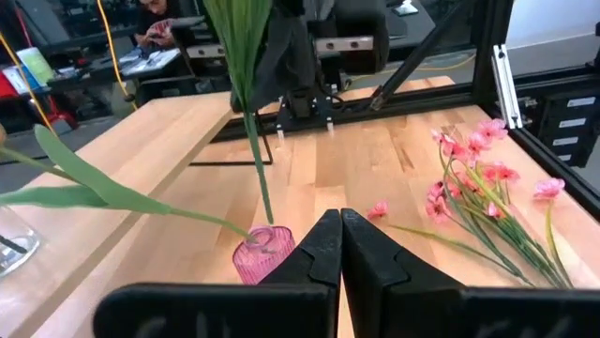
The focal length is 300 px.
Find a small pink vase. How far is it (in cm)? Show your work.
Location: (261, 253)
Edges: (237, 273), (286, 227)
Size in pixels = sqrt((286 - 237)**2 + (273 - 227)**2) = 67 px
Physical size ~ 6.9 cm
Distance = focal length * physical size / size in pixels = 300 * 6.9 / 67 = 30.9 cm
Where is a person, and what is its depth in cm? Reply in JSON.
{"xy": [160, 23], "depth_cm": 208.1}
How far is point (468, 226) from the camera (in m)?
0.371
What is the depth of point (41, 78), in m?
1.766
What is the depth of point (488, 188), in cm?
39.8
